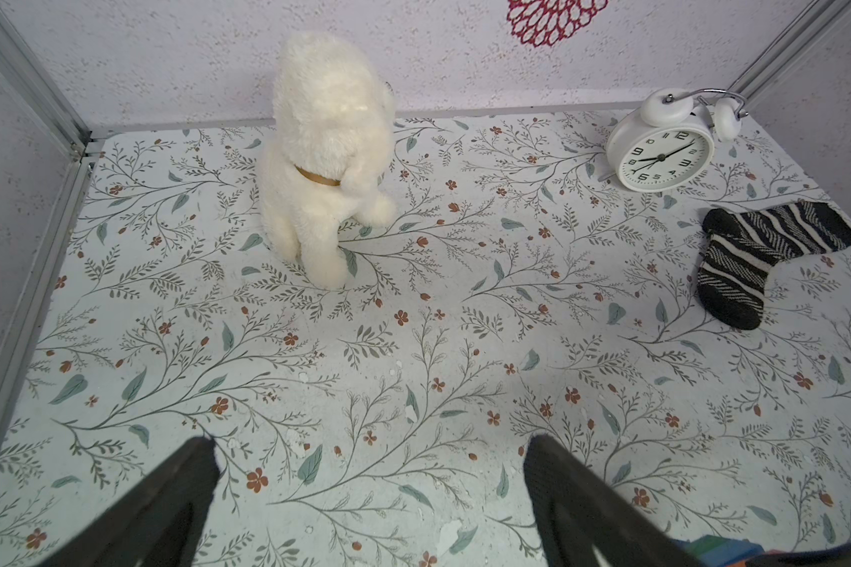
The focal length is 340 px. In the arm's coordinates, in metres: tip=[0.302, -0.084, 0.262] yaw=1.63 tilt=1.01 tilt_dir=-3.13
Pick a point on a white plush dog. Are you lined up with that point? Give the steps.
White plush dog: pixel (323, 164)
Spot straight below the gripper: (359, 470)
Error right in the image: about -0.040 m
Error up in the image: about 0.210 m
Image right, in the arm's axes = (cos(yaw), sin(yaw)) = (cos(1.63), sin(1.63)) = (-0.059, 0.998)
Image up, in the arm's axes = (-sin(yaw), cos(yaw)) = (-0.998, -0.059)
Move = error right * image right + error up * image up = -0.040 * (-0.059, 0.998) + 0.210 * (-0.998, -0.059) = (-0.207, -0.052) m
New position = tip + move = (0.302, -0.084) + (-0.207, -0.052) = (0.095, -0.136) m
Distance to move = sqrt((-0.207)^2 + (-0.052)^2) = 0.213 m
Lined up (within 0.02 m)? 0.213 >= 0.02, so no
